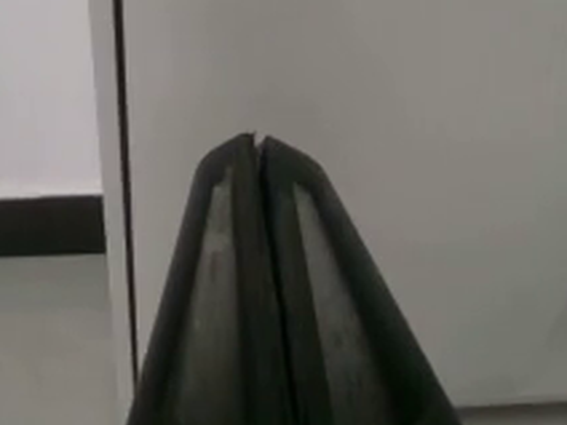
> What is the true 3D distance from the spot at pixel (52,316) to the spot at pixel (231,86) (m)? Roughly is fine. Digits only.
0.51
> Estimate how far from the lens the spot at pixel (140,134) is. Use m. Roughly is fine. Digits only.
0.40
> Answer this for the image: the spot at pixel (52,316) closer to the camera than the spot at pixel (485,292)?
no
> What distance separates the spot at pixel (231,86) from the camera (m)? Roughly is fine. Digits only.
0.39
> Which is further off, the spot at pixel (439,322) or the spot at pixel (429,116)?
spot at pixel (439,322)
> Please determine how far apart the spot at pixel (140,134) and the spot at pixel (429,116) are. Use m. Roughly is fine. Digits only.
0.14
